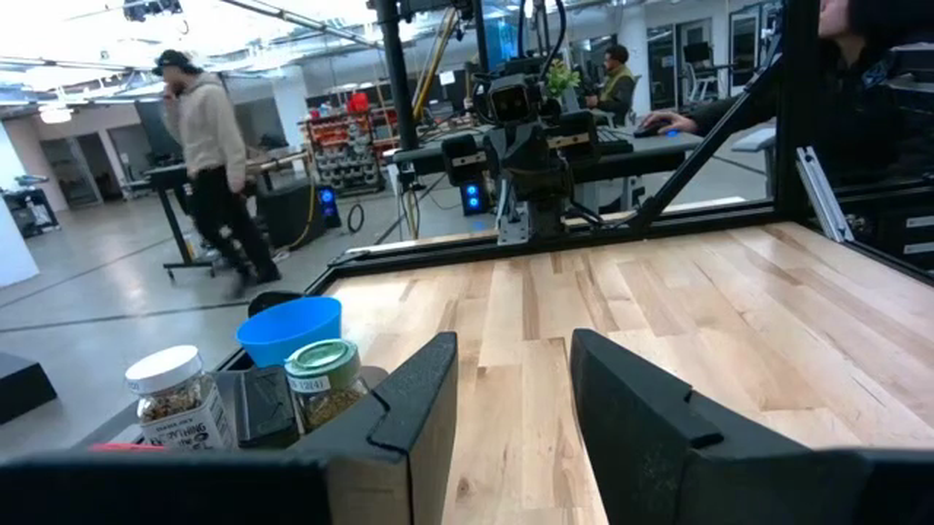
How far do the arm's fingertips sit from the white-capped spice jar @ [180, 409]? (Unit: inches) 12.0 in
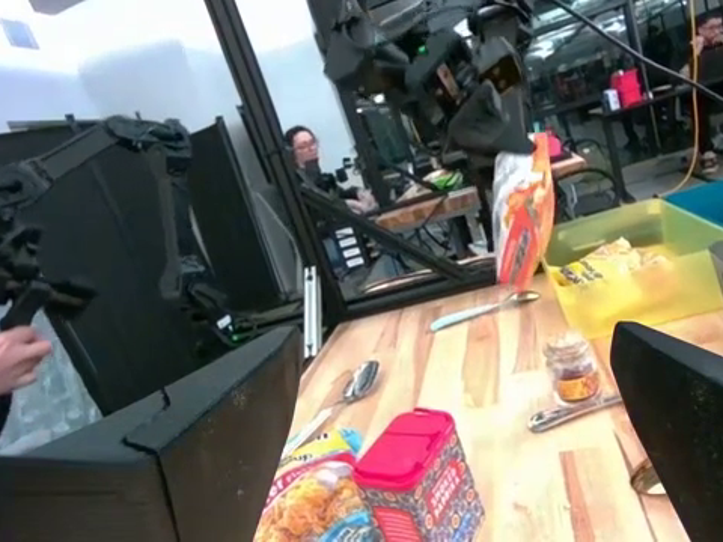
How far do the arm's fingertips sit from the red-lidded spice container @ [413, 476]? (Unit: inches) 7.7 in
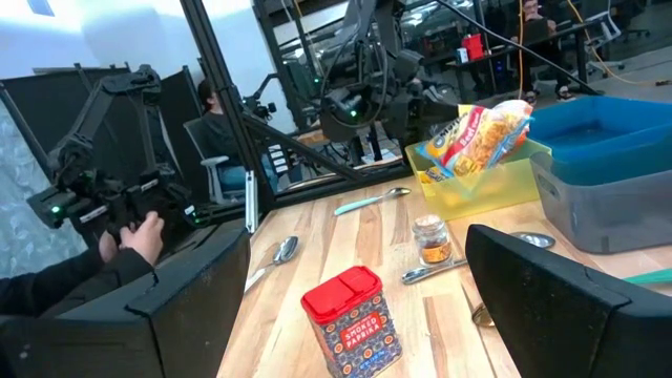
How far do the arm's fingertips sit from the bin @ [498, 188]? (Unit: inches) 17.4 in
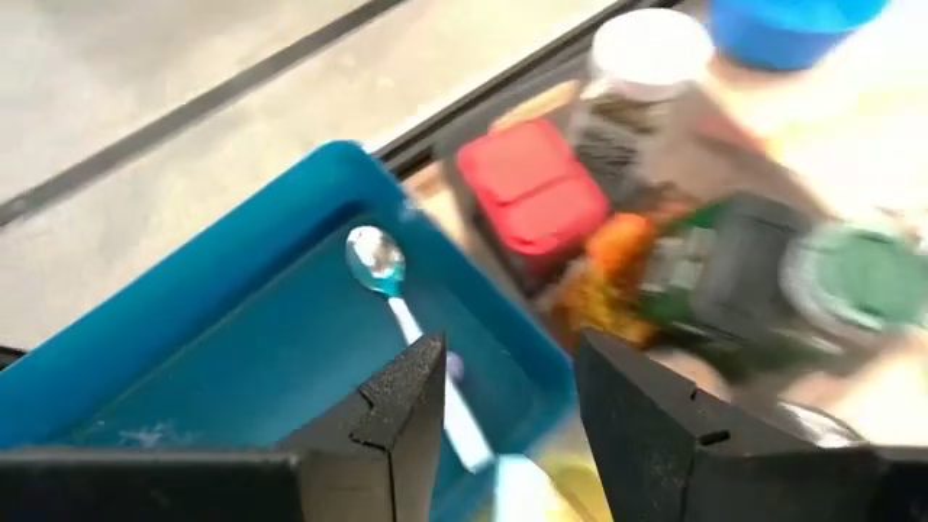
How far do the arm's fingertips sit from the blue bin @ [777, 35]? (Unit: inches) 12.8 in
